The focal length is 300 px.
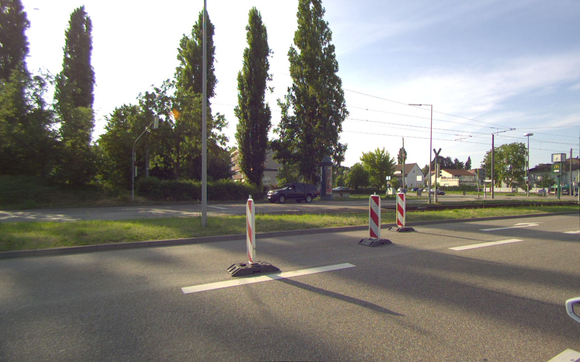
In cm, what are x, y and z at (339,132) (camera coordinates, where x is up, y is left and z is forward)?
(758, -737, 4650)

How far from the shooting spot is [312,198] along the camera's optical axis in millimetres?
30380

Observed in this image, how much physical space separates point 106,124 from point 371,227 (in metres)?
47.1

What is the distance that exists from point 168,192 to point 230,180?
20.1 feet

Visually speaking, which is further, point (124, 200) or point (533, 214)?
point (124, 200)

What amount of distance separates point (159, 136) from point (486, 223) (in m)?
23.2

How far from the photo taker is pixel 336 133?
46.4 metres

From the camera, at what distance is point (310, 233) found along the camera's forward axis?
8338mm

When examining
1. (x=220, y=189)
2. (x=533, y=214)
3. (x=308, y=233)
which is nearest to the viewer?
(x=308, y=233)

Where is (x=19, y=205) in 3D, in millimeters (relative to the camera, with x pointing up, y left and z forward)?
(-1405, 17606, 19199)

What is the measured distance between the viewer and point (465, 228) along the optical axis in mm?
9516

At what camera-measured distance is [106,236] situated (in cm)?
681

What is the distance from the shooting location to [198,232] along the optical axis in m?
7.52

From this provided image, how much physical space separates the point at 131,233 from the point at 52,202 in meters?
18.6

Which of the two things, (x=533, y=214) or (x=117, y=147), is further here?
(x=117, y=147)

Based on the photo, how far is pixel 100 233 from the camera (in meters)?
7.08

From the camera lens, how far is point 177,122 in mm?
26119

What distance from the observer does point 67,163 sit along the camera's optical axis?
22992 millimetres

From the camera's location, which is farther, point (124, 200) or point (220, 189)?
point (220, 189)

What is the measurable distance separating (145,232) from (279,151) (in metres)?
36.1

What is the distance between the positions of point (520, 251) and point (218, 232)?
7.03m

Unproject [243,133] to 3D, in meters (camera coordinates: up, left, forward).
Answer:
(6.92, 7.16, 43.24)

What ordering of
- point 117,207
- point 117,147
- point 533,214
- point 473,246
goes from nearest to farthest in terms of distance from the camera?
point 473,246, point 533,214, point 117,207, point 117,147
